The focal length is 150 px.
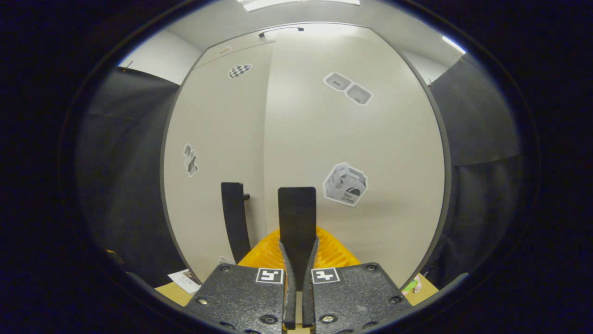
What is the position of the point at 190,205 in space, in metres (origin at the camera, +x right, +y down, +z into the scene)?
(-0.187, 0.069, 0.205)

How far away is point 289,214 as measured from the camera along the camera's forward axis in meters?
0.114

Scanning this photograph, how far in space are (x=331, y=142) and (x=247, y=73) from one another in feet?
0.686

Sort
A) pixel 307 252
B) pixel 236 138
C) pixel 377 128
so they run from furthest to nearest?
pixel 236 138 → pixel 377 128 → pixel 307 252

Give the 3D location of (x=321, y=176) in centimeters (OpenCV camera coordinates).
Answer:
(2.4, 0.6, 14.8)

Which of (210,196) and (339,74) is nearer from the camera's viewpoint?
(339,74)

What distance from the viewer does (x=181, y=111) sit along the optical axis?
8.42 inches

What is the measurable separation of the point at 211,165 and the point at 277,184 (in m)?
0.121

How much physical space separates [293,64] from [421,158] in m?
0.219

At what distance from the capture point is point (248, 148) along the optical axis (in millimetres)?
189

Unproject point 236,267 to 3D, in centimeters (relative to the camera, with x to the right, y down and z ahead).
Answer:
(-3.4, 6.2, 6.2)

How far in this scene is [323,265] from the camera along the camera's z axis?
0.245 feet

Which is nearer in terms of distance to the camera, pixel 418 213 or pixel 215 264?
pixel 418 213

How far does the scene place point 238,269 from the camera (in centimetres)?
6.1

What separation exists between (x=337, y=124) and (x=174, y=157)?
0.282 metres

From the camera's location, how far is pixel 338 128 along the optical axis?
0.486 feet

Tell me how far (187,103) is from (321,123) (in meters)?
0.277

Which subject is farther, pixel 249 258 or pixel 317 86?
pixel 317 86

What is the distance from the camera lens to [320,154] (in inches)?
5.86

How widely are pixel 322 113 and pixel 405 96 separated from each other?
12.9 centimetres

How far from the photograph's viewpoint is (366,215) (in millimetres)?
142

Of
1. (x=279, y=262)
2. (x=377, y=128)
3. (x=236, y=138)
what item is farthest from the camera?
(x=236, y=138)

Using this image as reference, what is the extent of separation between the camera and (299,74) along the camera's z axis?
0.156 m
